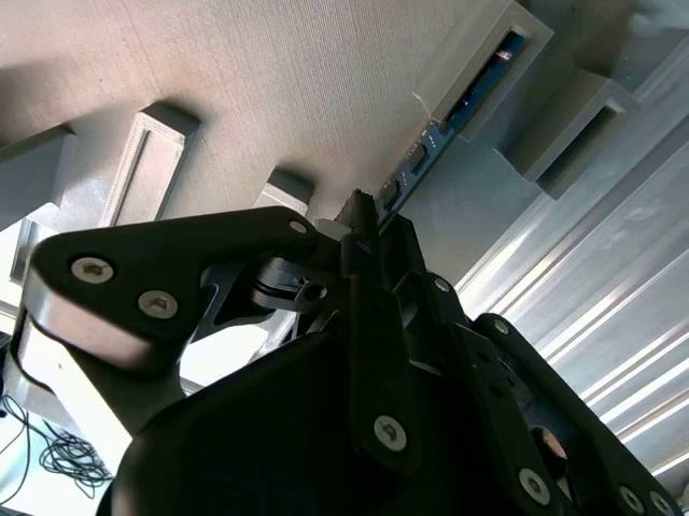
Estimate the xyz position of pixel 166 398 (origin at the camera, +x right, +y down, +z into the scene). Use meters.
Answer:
(-0.030, 0.024, 0.071)

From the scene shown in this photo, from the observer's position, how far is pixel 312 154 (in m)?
0.15

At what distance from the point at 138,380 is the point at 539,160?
0.12 meters

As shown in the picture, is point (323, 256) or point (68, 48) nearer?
point (323, 256)

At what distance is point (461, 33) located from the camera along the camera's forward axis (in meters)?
0.13

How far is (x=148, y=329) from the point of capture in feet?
0.23

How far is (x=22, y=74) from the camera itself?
0.14 metres

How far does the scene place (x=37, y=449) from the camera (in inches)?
58.05

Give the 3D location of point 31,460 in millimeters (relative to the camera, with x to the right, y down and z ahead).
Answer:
(-1110, 735, 1504)

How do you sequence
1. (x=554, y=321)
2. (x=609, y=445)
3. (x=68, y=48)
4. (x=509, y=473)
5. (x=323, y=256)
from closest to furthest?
(x=509, y=473) → (x=609, y=445) → (x=323, y=256) → (x=68, y=48) → (x=554, y=321)

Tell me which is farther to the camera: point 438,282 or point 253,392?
point 438,282

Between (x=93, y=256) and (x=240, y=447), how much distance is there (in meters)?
0.04

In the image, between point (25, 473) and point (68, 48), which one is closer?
point (68, 48)

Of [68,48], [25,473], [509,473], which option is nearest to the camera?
[509,473]

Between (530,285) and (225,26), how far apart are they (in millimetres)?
157

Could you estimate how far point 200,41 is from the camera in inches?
5.37

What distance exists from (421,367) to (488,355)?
0.02 meters

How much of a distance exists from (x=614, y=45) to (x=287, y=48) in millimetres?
104

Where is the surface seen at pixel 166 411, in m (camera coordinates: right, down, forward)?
(-0.026, 0.023, 0.062)

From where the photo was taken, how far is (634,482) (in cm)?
8.3

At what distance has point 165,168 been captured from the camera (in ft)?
0.49

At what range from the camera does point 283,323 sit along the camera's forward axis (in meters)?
0.20
